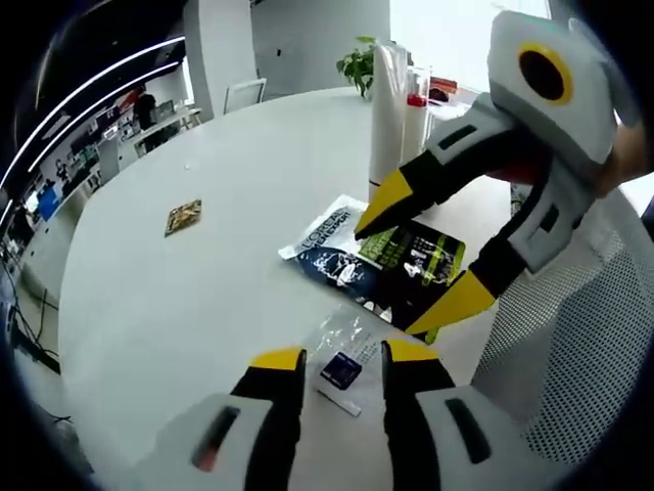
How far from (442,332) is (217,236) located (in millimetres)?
257

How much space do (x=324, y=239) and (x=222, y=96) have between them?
2.87 m

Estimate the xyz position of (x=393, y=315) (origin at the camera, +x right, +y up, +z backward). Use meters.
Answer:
(0.050, -0.057, -0.161)

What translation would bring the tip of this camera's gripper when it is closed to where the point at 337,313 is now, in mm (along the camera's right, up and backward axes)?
(8, -4, -42)

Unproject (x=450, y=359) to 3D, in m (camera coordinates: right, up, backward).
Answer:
(0.092, -0.089, -0.132)

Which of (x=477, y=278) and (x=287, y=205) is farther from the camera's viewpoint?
(x=287, y=205)

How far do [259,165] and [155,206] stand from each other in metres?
0.22

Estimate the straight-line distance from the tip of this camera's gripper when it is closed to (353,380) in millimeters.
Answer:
48

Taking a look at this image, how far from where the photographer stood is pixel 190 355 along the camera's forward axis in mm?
137

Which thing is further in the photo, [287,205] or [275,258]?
[287,205]

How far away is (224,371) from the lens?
0.431 feet

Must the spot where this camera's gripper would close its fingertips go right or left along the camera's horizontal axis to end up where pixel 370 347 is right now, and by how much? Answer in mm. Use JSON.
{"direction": "right", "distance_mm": 32}

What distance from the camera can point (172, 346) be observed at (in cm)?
14.0

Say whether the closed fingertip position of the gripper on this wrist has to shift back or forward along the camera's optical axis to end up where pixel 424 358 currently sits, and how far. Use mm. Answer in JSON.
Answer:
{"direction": "back", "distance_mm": 44}

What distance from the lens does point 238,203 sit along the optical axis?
0.28m

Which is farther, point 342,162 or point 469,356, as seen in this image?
point 342,162

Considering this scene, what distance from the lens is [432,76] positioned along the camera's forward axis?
108.8 cm

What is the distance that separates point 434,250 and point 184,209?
353 millimetres

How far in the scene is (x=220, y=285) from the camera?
7.37 inches

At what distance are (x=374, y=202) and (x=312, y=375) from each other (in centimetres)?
12.5

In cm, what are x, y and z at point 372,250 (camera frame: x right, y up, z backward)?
(3.9, -0.5, -20.5)

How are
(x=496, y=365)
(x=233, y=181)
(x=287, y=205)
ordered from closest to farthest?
(x=496, y=365) < (x=287, y=205) < (x=233, y=181)

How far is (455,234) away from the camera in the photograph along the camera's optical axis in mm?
220

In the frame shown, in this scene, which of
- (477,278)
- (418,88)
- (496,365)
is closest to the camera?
(477,278)

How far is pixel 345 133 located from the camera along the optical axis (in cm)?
45.4

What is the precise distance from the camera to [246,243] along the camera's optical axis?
0.735 feet

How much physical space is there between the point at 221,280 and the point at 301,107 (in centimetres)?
78.8
